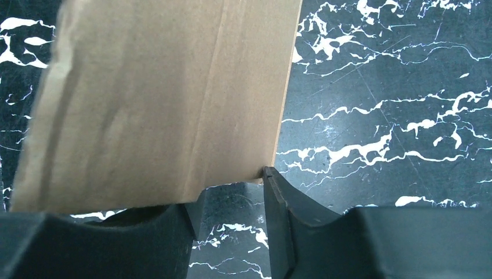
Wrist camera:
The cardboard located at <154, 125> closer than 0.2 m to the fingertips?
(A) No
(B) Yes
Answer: (B) Yes
